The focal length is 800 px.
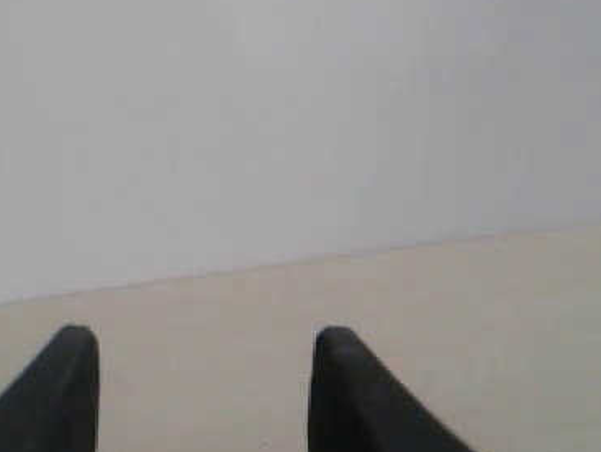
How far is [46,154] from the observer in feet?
2.157

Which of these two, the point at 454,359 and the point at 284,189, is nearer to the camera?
the point at 454,359

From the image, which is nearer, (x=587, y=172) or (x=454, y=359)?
(x=454, y=359)

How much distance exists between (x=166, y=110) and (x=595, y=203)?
0.404m

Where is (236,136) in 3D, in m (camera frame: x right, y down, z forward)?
(-0.054, -0.076, 0.684)

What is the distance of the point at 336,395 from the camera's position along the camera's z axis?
104 mm

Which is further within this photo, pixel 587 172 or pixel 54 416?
pixel 587 172

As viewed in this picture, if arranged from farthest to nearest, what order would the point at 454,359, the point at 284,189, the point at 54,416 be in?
the point at 284,189, the point at 454,359, the point at 54,416

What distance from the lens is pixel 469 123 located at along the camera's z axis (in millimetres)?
722

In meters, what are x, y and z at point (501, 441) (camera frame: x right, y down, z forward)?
(0.116, 0.125, 0.502)

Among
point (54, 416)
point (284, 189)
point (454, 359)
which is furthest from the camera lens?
point (284, 189)

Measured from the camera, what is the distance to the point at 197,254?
2.376ft

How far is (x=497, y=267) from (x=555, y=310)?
0.087 m

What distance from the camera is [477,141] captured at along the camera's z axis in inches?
28.78

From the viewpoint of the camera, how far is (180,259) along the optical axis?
28.47 inches

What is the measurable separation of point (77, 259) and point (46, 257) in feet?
0.089

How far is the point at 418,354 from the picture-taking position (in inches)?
23.57

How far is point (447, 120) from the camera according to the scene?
716 mm

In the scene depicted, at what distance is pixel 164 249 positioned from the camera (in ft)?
2.349

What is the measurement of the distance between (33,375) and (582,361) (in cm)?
53.3

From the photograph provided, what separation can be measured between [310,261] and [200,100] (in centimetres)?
18.7

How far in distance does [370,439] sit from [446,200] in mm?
673

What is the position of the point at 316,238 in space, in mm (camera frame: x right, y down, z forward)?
(15, 11, 741)
